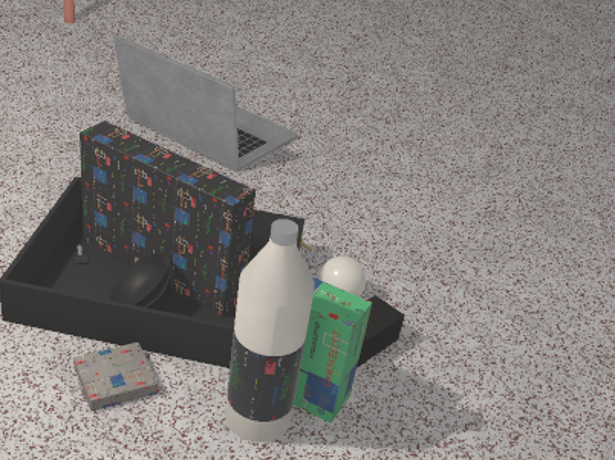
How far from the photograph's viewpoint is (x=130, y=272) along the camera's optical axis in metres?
1.228

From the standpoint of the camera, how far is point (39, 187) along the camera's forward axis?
56.35 inches

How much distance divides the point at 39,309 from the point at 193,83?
565 millimetres

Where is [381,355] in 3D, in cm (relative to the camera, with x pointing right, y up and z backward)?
(10.9, -18.6, -119.2)

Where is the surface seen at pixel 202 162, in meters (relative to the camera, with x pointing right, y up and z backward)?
(-0.209, 0.134, -1.577)

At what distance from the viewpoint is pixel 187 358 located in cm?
112.5

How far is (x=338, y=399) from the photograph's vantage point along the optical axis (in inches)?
41.54

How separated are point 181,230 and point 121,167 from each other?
13.3cm

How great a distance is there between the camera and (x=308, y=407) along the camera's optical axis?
3.522ft

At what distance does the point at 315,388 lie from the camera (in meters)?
1.050

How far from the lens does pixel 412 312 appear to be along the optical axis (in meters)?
1.284

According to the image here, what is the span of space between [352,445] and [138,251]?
45.9 cm

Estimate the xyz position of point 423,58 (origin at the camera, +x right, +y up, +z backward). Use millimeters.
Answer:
(303, 453, -2158)

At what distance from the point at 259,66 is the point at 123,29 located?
1.298 ft

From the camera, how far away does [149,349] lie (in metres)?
1.125

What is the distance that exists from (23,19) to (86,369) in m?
1.333

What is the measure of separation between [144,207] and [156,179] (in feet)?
0.207

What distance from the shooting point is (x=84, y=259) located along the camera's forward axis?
126.9 centimetres
